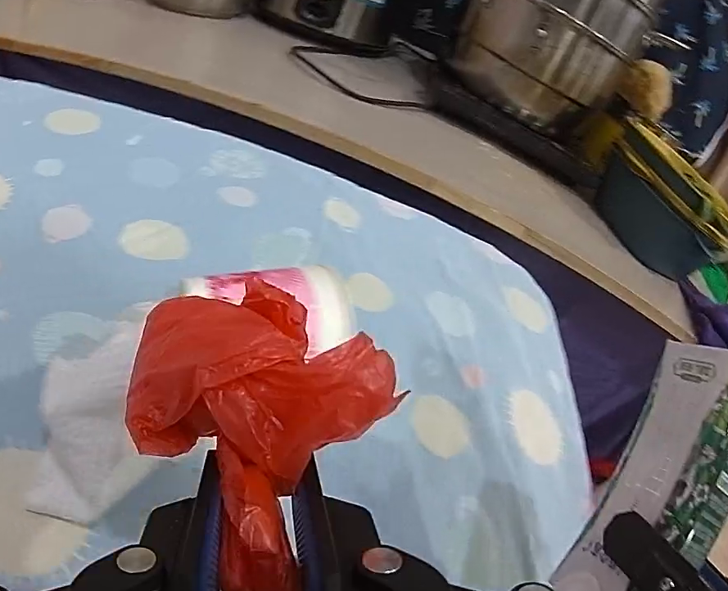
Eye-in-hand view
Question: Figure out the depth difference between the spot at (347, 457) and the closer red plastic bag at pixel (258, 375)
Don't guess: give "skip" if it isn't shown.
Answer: 6.2 inches

